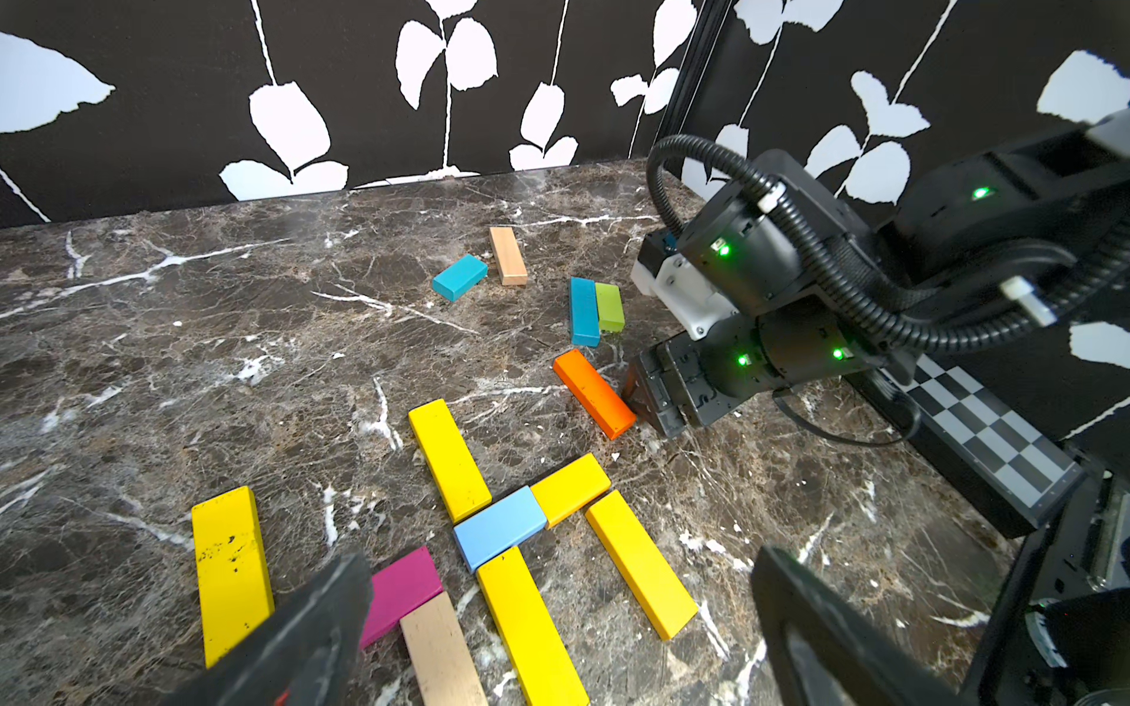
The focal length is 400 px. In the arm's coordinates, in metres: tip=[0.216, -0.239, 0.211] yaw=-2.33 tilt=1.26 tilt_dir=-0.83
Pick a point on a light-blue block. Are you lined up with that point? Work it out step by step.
Light-blue block: at (512, 520)
Spot straight below the gripper: (486, 683)
Error right in the picture: about 0.007 m
Error up in the picture: about 0.083 m
Picture right, in the arm's axes = (cos(yaw), sin(yaw)) = (cos(-2.33), sin(-2.33)) = (-0.688, -0.725)
Picture up, in the arm's axes = (-sin(yaw), cos(yaw)) = (0.725, -0.688)
Move = error right * picture right + error up * picture up = 0.007 * (-0.688, -0.725) + 0.083 * (0.725, -0.688) = (0.055, -0.062) m
Goal = tip + move = (0.216, -0.239) + (0.055, -0.062) = (0.271, -0.301) m
Distance to move = sqrt(0.055^2 + (-0.062)^2) = 0.083 m
Lined up (within 0.02 m)? 0.083 >= 0.02, so no
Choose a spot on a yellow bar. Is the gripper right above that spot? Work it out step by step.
Yellow bar: at (237, 601)
Spot straight below the gripper: (486, 683)
Error right in the picture: about -0.144 m
Error up in the picture: about 0.029 m
Picture right, in the arm's axes = (cos(yaw), sin(yaw)) = (cos(-2.33), sin(-2.33)) = (-0.688, -0.725)
Picture up, in the arm's axes = (-sin(yaw), cos(yaw)) = (0.725, -0.688)
Move = error right * picture right + error up * picture up = -0.144 * (-0.688, -0.725) + 0.029 * (0.725, -0.688) = (0.120, 0.084) m
Goal = tip + move = (0.216, -0.239) + (0.120, 0.084) = (0.336, -0.155) m
Distance to move = sqrt(0.120^2 + 0.084^2) = 0.146 m
Lined up (within 0.02 m)? 0.146 >= 0.02, so no
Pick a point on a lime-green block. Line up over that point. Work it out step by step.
Lime-green block: at (610, 307)
Spot straight below the gripper: (486, 683)
Error right in the picture: about 0.102 m
Error up in the picture: about 0.316 m
Picture right, in the arm's axes = (cos(yaw), sin(yaw)) = (cos(-2.33), sin(-2.33)) = (-0.688, -0.725)
Picture up, in the arm's axes = (-sin(yaw), cos(yaw)) = (0.725, -0.688)
Move = error right * picture right + error up * picture up = 0.102 * (-0.688, -0.725) + 0.316 * (0.725, -0.688) = (0.159, -0.291) m
Goal = tip + move = (0.216, -0.239) + (0.159, -0.291) = (0.375, -0.530) m
Distance to move = sqrt(0.159^2 + (-0.291)^2) = 0.332 m
Lined up before moving (within 0.02 m)? 0.332 >= 0.02, so no
